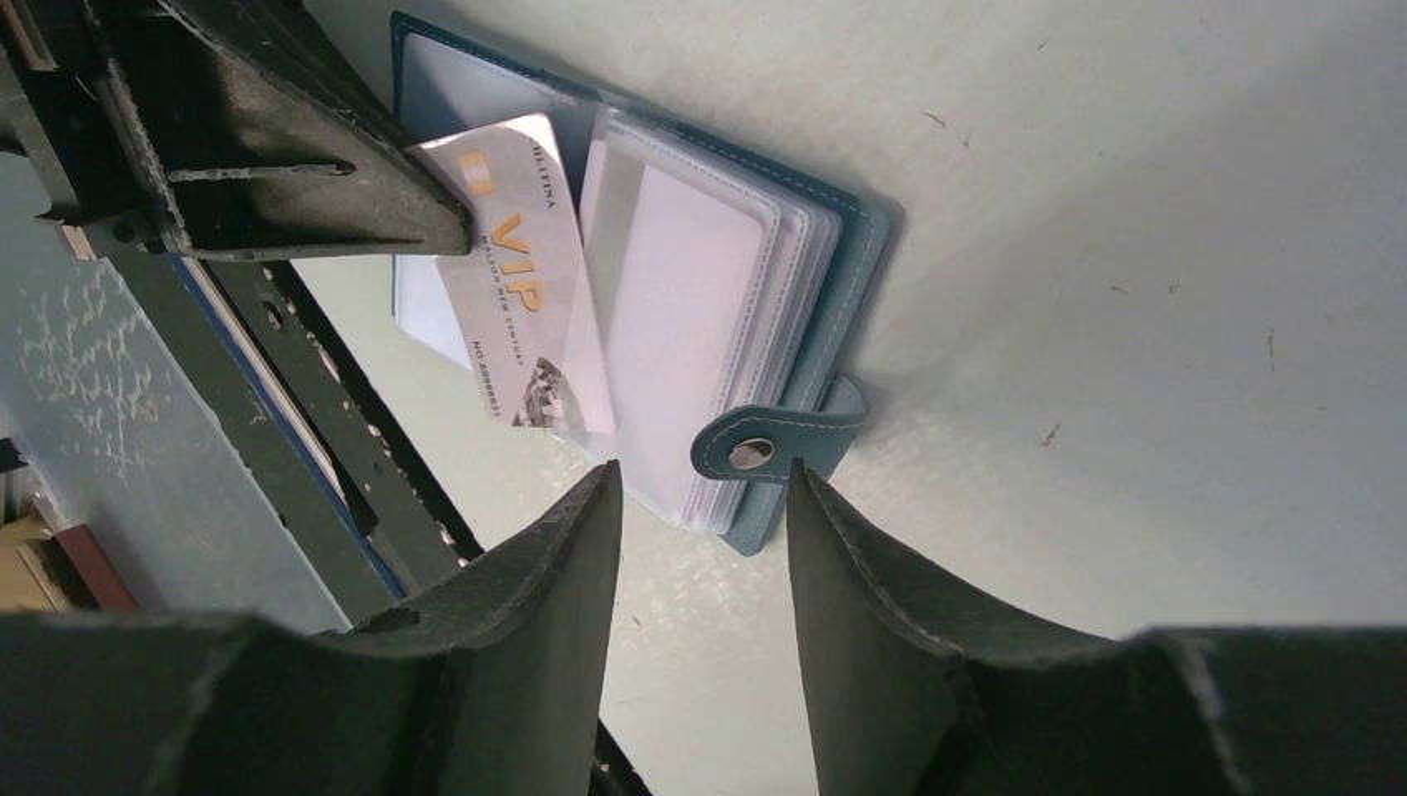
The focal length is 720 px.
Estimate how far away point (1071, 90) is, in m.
0.129
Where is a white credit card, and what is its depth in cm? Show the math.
Location: (515, 282)
Edge pixels: (484, 127), (543, 427)
Size in pixels = sqrt((543 - 484)^2 + (427 - 127)^2) = 306 px
Physical size ≈ 8.6 cm
Depth = focal length * physical size / size in pixels = 720 * 8.6 / 306 = 20.2 cm
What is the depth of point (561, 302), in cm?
19.5
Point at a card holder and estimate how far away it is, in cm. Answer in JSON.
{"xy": [467, 83], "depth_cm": 19.0}
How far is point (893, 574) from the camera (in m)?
0.088
